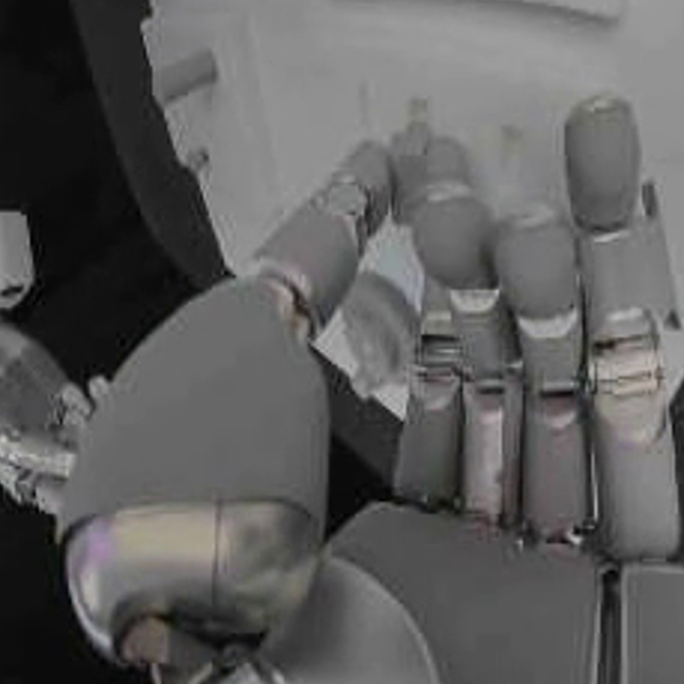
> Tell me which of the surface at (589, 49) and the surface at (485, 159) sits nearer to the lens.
Going with the surface at (589, 49).
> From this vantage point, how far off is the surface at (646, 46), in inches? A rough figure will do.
Roughly 3 in from the viewpoint.
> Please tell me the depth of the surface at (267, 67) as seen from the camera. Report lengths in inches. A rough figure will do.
It's about 7 in away.
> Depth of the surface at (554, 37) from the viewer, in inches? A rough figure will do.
It's roughly 3 in from the lens.
